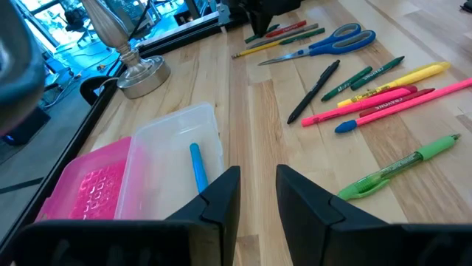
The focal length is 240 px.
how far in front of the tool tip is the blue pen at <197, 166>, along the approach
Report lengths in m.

0.180 metres

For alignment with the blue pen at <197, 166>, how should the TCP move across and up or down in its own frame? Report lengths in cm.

6.3 centimetres to the left; 8.7 centimetres down

